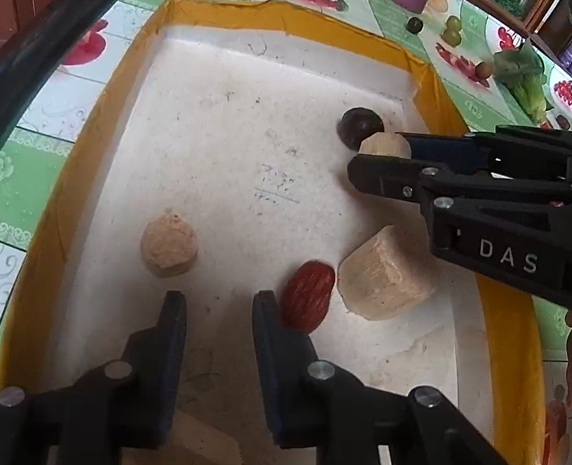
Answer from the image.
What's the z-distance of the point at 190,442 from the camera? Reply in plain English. Approximately 0.083 m.
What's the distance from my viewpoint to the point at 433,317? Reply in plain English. The depth is 0.167 m.
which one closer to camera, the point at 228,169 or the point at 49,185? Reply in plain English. The point at 49,185 sits closer.
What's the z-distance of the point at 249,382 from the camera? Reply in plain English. Somewhere near 0.124 m.
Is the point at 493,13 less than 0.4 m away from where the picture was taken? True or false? False.
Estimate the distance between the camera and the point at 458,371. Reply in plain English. 0.156 m.
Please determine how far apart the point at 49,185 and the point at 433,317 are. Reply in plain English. approx 0.192 m
